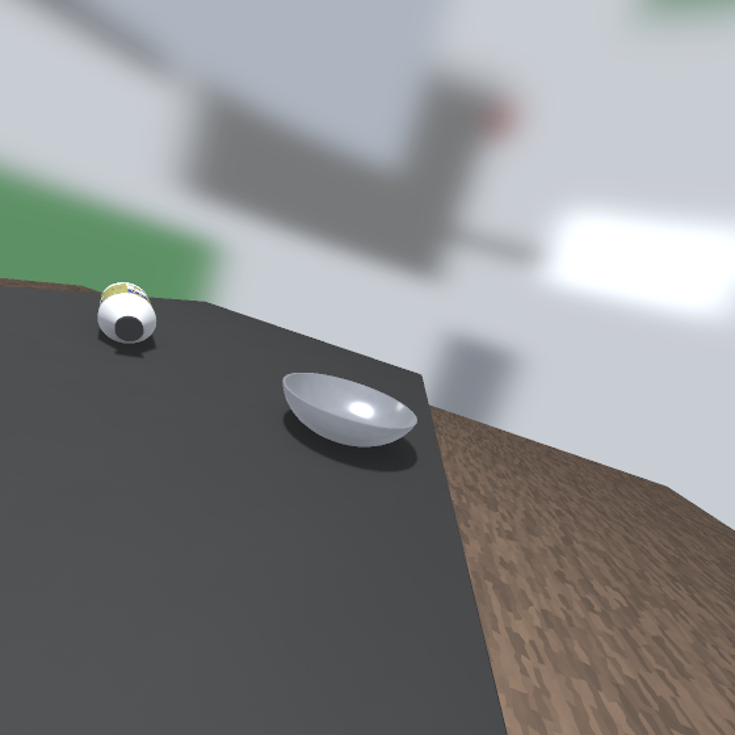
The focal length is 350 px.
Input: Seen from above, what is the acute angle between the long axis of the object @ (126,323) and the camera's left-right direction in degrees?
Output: 54 degrees
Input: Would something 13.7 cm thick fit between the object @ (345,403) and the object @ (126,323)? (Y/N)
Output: Y
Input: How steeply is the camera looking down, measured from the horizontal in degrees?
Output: 10 degrees
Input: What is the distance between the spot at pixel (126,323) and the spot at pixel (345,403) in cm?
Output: 29.0 cm
